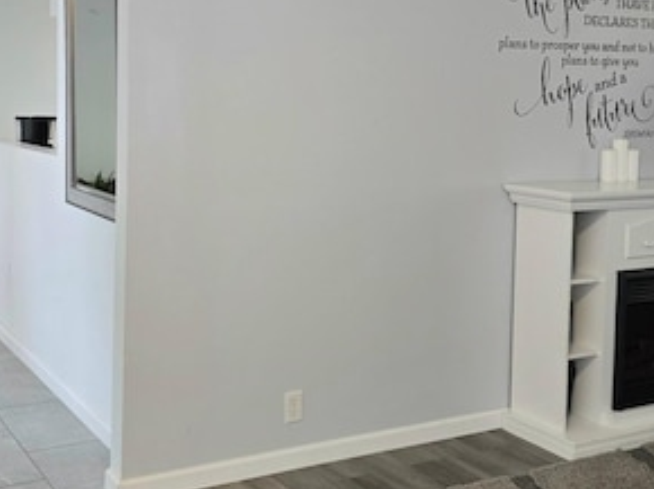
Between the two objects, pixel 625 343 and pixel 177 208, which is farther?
pixel 625 343

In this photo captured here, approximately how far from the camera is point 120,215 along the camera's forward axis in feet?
10.5

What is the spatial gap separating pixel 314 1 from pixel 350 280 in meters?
1.04

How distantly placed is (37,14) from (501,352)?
16.4ft

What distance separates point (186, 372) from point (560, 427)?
1.50 metres

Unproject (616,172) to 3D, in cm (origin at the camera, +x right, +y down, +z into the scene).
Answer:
(124, -31, 411)

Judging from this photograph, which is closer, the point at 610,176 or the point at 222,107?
the point at 222,107

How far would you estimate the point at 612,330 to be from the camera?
3.86 meters

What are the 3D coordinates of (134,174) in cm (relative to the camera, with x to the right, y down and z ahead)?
(-63, -23, 315)

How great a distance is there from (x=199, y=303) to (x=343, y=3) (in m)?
1.20

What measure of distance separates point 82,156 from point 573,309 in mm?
2151

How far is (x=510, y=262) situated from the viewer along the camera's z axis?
4013 millimetres

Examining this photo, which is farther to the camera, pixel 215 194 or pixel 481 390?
pixel 481 390

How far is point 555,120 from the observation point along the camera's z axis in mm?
4077

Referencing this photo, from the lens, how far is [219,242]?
3.34 meters

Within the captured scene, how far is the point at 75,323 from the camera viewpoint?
4146 millimetres

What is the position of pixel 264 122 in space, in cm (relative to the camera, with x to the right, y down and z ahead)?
(-22, -43, 336)

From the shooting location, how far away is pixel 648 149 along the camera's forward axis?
4.43m

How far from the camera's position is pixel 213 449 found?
344 cm

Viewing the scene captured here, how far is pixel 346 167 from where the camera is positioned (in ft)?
11.7

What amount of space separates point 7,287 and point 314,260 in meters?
2.39
